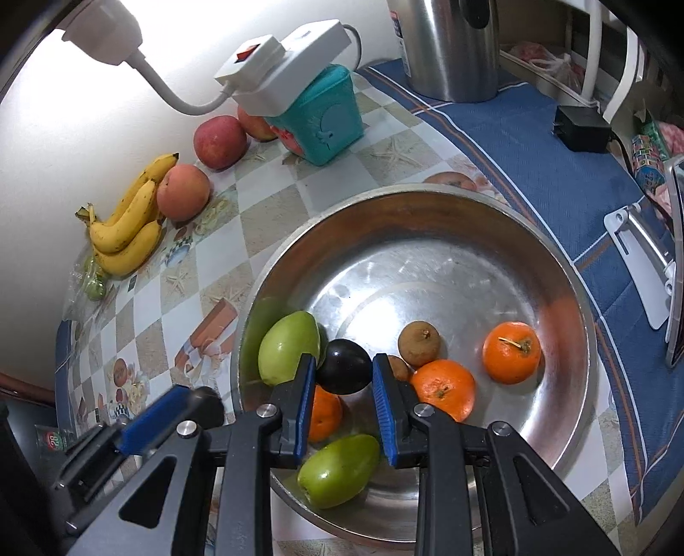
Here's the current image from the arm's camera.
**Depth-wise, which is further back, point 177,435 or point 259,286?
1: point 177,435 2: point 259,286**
2

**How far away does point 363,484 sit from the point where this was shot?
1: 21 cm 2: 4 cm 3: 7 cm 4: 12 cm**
4

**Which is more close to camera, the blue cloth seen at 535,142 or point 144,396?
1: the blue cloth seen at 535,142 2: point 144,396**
1

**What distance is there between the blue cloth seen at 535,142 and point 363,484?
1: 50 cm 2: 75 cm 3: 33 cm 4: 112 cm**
3

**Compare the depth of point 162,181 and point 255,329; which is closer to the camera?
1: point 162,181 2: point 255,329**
2

